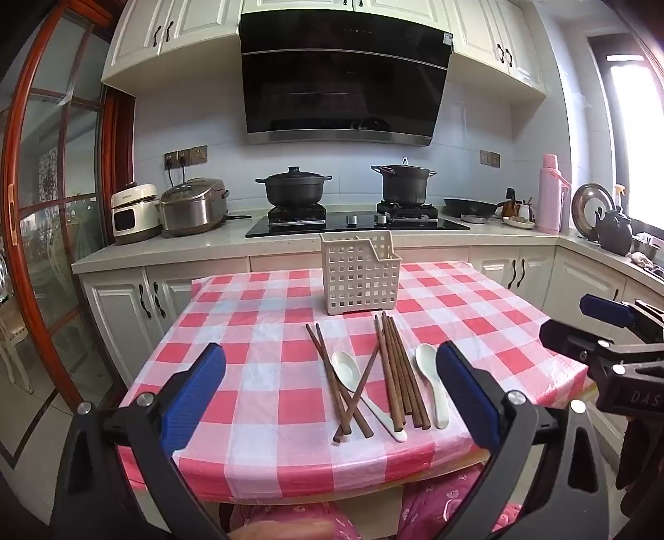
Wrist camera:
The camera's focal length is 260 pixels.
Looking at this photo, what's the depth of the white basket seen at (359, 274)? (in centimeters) 46.9 cm.
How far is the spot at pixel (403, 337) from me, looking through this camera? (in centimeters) 41.2 cm.
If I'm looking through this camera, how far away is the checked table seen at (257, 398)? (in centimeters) 29.2 cm.
